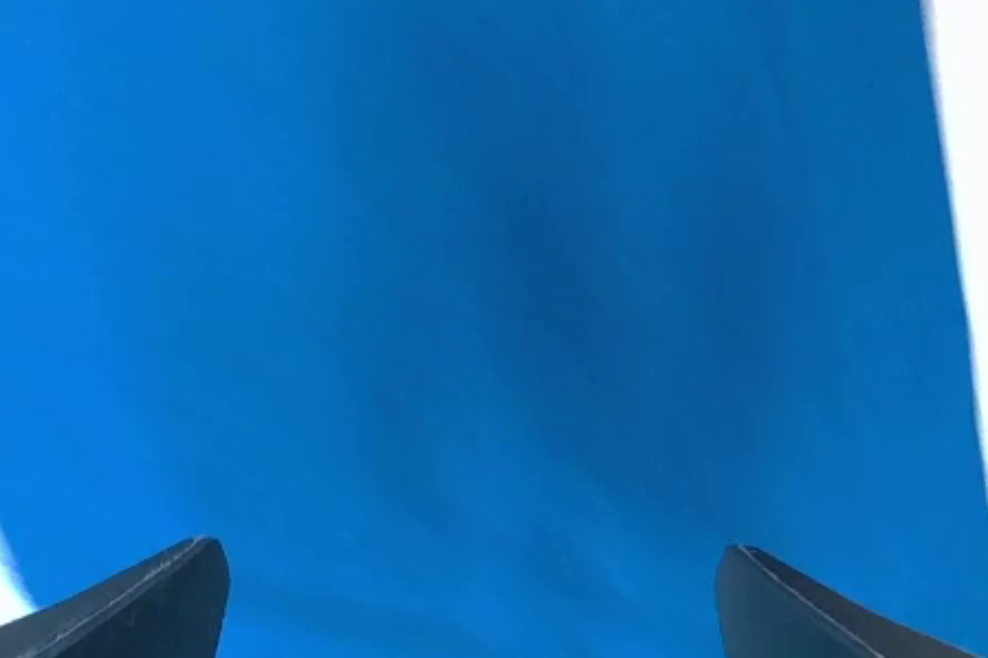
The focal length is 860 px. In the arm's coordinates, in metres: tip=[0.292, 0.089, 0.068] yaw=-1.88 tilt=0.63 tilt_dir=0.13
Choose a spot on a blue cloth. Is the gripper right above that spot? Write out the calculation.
Blue cloth: pixel (485, 278)
Spot straight below the gripper: (541, 466)
Gap right in the picture ≈ -0.013 m
Gap up in the picture ≈ 0.042 m
Picture right, in the arm's axes = (cos(yaw), sin(yaw)) = (cos(-1.88), sin(-1.88)) = (-0.304, -0.953)
Picture up, in the arm's axes = (-sin(yaw), cos(yaw)) = (0.953, -0.304)
Move = gap right × picture right + gap up × picture up = -0.013 × (-0.304, -0.953) + 0.042 × (0.953, -0.304) = (0.044, 0.000) m
Goal = tip + move = (0.292, 0.089) + (0.044, 0.000) = (0.336, 0.089) m
Distance to move = √(0.044² + 0.000²) = 0.044 m
Lined up (within 0.02 m)? 0.044 ≥ 0.02, so no
